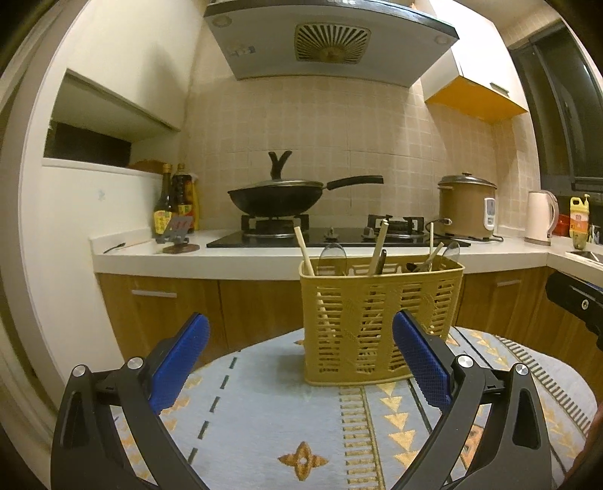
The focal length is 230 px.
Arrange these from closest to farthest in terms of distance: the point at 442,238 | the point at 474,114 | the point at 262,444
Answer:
1. the point at 262,444
2. the point at 442,238
3. the point at 474,114

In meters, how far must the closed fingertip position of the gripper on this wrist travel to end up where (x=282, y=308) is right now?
0.36

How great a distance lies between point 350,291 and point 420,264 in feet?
0.41

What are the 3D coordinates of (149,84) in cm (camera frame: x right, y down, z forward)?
(-58.2, -63.8, 57.2)

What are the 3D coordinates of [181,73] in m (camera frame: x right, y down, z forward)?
(-0.581, -0.858, 0.765)

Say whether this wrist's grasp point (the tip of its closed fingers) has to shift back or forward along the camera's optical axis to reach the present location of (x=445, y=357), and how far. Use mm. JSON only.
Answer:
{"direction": "back", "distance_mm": 64}

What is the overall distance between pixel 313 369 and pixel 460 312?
1.571 feet

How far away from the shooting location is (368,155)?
96.8 cm

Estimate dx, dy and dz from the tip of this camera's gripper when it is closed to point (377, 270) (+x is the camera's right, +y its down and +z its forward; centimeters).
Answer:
(7.3, -1.6, 8.2)

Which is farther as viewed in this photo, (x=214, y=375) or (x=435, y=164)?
(x=435, y=164)

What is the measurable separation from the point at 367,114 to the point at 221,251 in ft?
3.02

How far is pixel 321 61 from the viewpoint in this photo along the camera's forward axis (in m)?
0.77

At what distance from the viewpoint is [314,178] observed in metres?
0.99

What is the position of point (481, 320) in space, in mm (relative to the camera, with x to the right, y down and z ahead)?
(528, 206, 503)

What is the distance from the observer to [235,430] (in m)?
0.17

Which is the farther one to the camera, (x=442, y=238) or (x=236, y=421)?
(x=442, y=238)

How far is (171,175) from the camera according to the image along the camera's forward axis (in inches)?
35.50

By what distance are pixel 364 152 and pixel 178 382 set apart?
1078 mm

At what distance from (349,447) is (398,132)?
1168mm

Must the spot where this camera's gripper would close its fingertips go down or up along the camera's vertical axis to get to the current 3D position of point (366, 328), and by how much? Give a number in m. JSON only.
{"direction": "down", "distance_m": 0.047}

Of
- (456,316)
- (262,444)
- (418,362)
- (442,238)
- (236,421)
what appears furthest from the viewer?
(442,238)

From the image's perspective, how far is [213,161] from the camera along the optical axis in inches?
37.96

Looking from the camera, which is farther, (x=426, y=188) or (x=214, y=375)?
(x=426, y=188)

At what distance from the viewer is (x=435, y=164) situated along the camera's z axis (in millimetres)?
969

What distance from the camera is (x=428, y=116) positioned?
921 mm

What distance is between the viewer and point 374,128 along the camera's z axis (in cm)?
94.3

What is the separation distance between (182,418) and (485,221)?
0.99m
